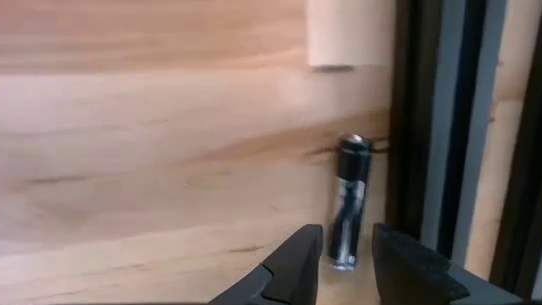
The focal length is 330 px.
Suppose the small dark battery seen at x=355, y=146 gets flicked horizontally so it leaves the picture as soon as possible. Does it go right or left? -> right
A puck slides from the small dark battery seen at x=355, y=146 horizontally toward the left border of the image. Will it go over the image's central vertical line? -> yes
